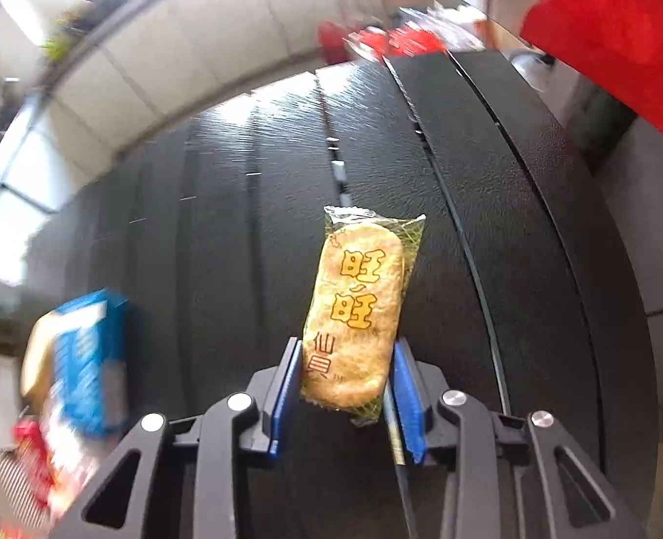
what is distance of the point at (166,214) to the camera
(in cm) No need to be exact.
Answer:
About 22 centimeters.
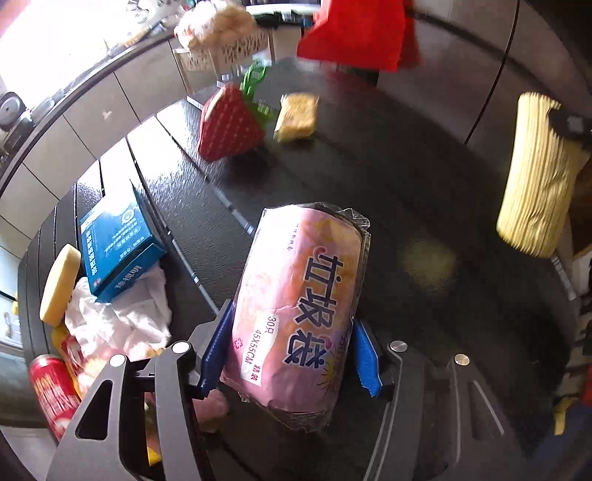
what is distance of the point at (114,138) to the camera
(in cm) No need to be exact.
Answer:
About 101 centimeters.
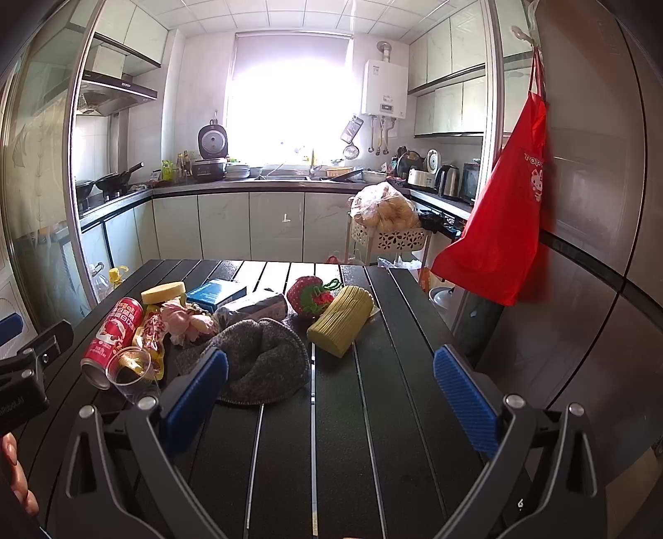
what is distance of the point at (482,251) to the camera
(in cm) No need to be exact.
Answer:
About 70 centimeters.
